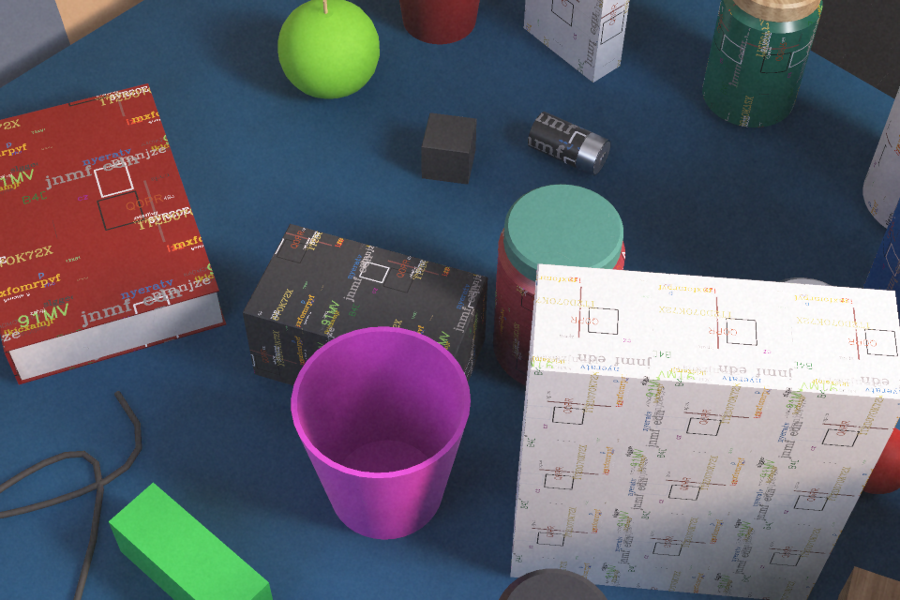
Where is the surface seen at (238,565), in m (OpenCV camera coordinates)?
(-0.110, 0.138, 0.709)

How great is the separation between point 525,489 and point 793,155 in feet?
1.257

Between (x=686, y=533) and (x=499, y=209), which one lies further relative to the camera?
(x=499, y=209)

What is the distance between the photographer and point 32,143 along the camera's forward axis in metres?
0.886

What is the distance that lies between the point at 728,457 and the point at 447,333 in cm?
19.7

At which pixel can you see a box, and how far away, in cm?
(353,296), 77.7 cm

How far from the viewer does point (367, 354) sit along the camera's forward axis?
738 mm

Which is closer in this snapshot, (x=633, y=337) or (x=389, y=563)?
(x=633, y=337)

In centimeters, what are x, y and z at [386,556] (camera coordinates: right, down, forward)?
(-3.5, 14.1, 75.1)

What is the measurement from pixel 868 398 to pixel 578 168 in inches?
14.67

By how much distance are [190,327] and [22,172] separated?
15.4 cm

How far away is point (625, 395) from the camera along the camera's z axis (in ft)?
1.936

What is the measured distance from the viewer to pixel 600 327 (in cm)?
59.3

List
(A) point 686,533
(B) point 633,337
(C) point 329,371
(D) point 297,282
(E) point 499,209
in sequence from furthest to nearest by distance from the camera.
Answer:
(E) point 499,209, (D) point 297,282, (C) point 329,371, (A) point 686,533, (B) point 633,337

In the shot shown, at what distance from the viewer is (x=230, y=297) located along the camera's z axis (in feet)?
2.809

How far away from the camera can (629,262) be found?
875 millimetres

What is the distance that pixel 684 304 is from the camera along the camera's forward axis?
601mm

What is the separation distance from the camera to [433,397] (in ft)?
2.452
